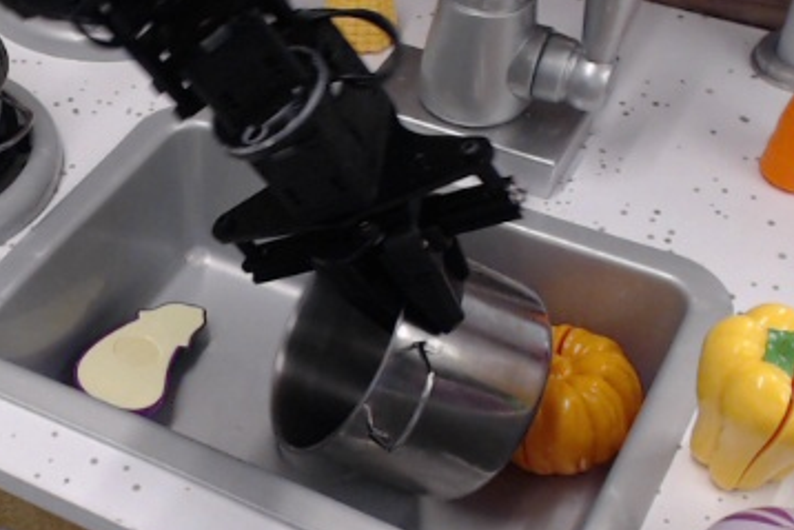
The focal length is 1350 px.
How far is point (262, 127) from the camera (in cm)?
39.2
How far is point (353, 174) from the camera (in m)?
0.411
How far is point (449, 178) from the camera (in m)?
0.406
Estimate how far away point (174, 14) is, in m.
0.387
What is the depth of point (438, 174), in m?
0.409
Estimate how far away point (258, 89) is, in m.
0.386
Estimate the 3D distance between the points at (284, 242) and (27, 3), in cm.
15.2
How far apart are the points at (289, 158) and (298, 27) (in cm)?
3.9
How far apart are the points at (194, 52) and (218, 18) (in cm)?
1.2
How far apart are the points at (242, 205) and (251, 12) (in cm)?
9.3
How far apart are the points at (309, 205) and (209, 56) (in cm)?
6.7
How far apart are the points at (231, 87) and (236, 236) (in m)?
0.074
